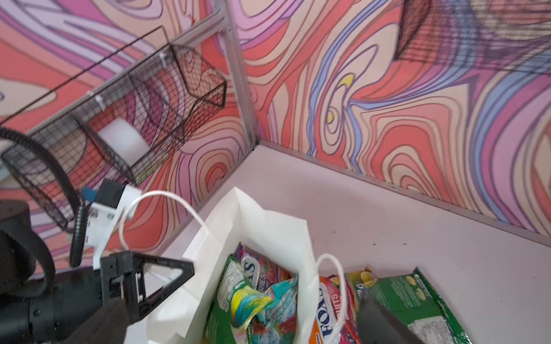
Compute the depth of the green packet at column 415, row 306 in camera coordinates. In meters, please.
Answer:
0.46 m.
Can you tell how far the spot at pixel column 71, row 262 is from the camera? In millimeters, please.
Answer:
212 mm or so.
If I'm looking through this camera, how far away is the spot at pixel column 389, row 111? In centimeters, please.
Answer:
60 cm from the camera.
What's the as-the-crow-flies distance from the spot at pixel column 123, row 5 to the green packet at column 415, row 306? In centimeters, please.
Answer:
Roughly 72 cm.
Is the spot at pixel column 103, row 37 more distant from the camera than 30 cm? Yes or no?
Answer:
yes
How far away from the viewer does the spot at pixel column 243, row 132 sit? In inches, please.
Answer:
34 in from the camera.
